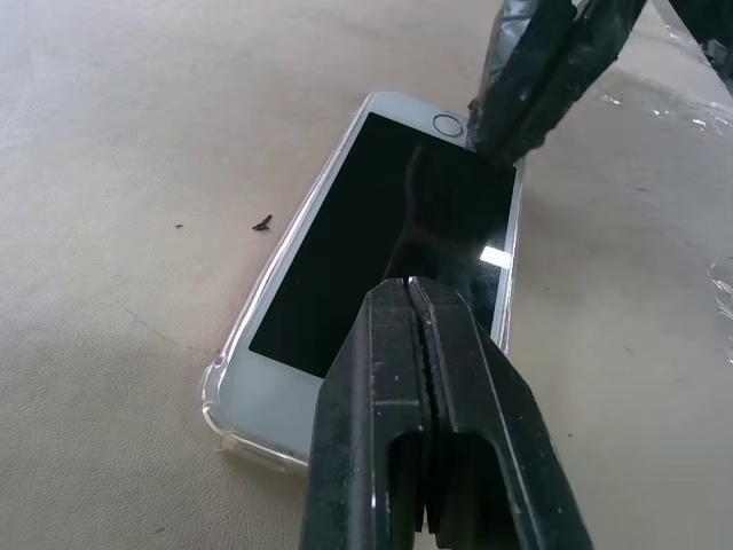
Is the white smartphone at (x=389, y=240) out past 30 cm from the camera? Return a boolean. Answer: False
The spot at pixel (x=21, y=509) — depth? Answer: Measured from the camera, the spot at pixel (x=21, y=509) is 7.4 cm away.
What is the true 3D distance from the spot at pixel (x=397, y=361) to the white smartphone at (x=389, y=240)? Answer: The distance of the spot at pixel (x=397, y=361) from the white smartphone at (x=389, y=240) is about 6.0 cm.
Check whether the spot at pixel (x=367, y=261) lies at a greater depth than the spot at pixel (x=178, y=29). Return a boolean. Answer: False
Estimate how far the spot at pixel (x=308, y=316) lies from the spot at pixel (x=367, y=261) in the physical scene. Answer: In the real scene, the spot at pixel (x=367, y=261) and the spot at pixel (x=308, y=316) are separated by 2.3 cm, point to point.
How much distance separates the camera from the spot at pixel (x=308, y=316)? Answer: The distance from the camera to the spot at pixel (x=308, y=316) is 10.3 cm.
